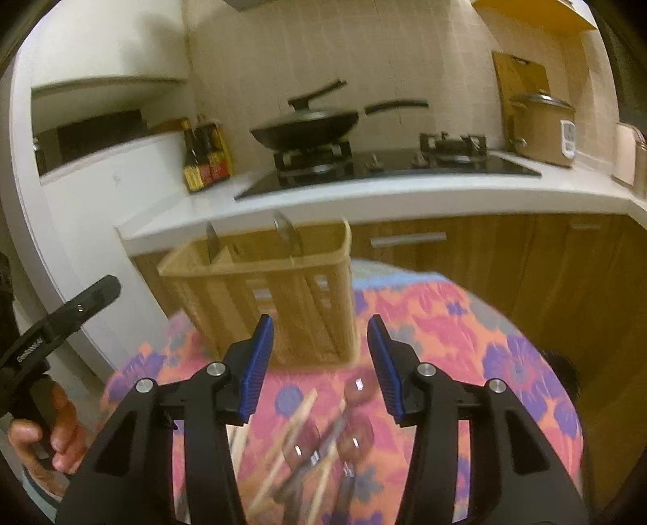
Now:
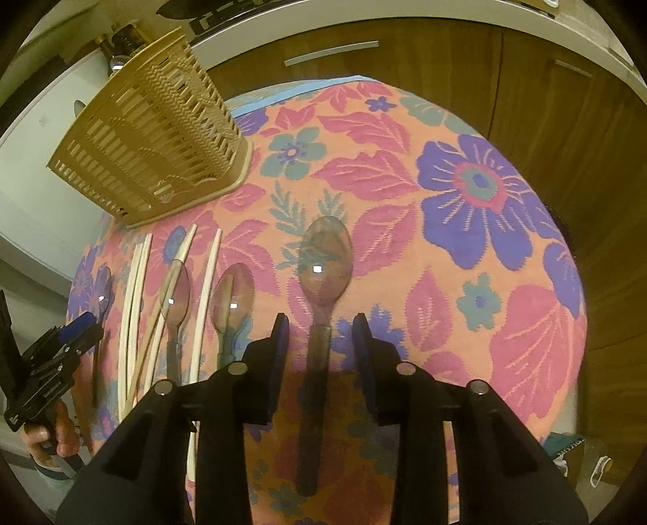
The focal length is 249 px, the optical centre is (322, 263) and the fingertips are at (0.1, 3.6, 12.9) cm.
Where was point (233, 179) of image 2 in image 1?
[348, 358]
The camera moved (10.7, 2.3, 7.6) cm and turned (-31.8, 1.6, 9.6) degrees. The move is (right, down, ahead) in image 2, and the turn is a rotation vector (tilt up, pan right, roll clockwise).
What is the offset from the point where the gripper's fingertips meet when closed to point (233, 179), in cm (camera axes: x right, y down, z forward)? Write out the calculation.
In image 1: (348, 358)
Lens distortion: too large to triangulate
Estimated depth ≈ 19.7 cm
Right of the camera ≈ -7.7 cm
Down from the camera ≈ -7.3 cm
From the fingertips = (right, down, depth) - fingertips = (-7.7, -7.3, 19.7) - (0.1, 3.6, 12.9) = (-7.8, -10.9, 6.8) cm
Between the fingers? no
